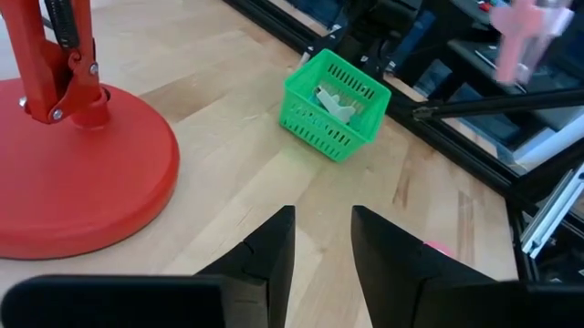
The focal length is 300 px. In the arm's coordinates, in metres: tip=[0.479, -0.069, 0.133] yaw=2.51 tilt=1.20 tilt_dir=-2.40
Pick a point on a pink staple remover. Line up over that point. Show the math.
Pink staple remover: at (527, 23)
Where the gripper would land: below the image
Error right in the image ≈ 0.123 m
Error up in the image ≈ 0.146 m
Image right, in the arm's axes = (cos(yaw), sin(yaw)) = (cos(2.51), sin(2.51)) = (-0.807, 0.590)
Image up, in the arm's axes = (-sin(yaw), cos(yaw)) = (-0.590, -0.807)
Move = error right * image right + error up * image up = 0.123 * (-0.807, 0.590) + 0.146 * (-0.590, -0.807) = (-0.185, -0.045) m
Goal = tip + move = (0.479, -0.069) + (-0.185, -0.045) = (0.294, -0.114) m
Length of the move = sqrt((-0.185)^2 + (-0.045)^2) = 0.190 m
Lined up before the move (within 0.02 m)? 0.190 >= 0.02, so no
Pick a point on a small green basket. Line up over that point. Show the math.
Small green basket: at (338, 138)
Where the gripper would land: below the image
Error right in the image ≈ 0.087 m
Error up in the image ≈ 0.196 m
Image right, in the arm's axes = (cos(yaw), sin(yaw)) = (cos(2.51), sin(2.51)) = (-0.807, 0.590)
Image up, in the arm's axes = (-sin(yaw), cos(yaw)) = (-0.590, -0.807)
Move = error right * image right + error up * image up = 0.087 * (-0.807, 0.590) + 0.196 * (-0.590, -0.807) = (-0.186, -0.107) m
Goal = tip + move = (0.479, -0.069) + (-0.186, -0.107) = (0.293, -0.176) m
Length of the move = sqrt((-0.186)^2 + (-0.107)^2) = 0.215 m
Lined up before the move (within 0.02 m)? 0.215 >= 0.02, so no
